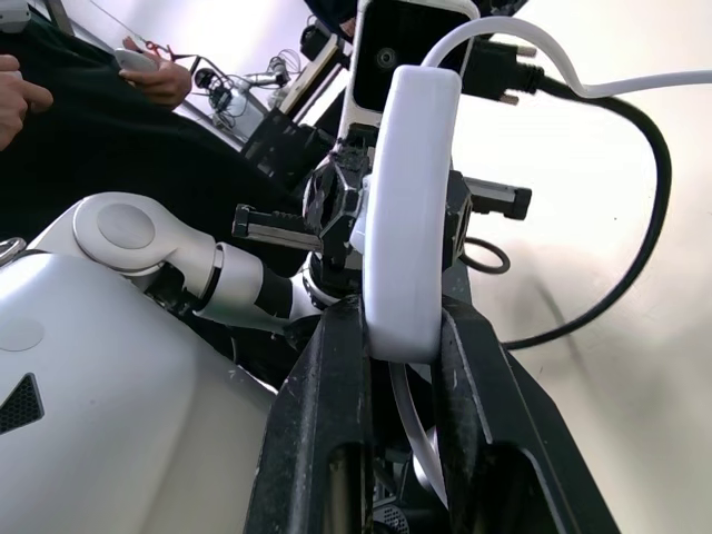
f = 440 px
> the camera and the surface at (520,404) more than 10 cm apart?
No.
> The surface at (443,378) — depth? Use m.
0.072 m.
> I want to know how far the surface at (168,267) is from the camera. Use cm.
32.3 cm.
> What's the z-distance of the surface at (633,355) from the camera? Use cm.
21.9 cm.
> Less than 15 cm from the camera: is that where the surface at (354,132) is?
No.
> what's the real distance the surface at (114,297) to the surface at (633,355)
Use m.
0.280 m.
